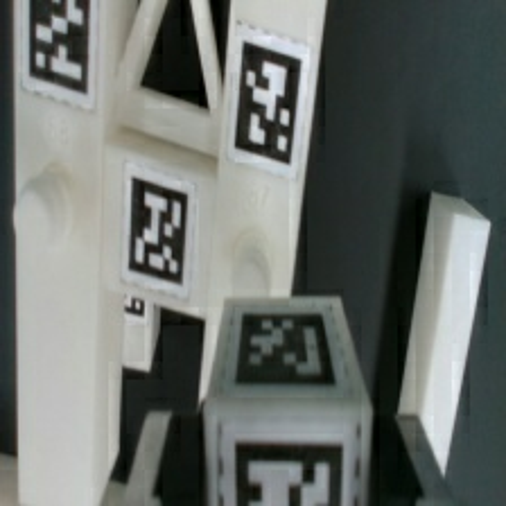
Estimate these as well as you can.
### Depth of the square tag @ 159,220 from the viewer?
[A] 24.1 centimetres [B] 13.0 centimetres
[B]

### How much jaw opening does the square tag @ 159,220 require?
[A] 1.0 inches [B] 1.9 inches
[A]

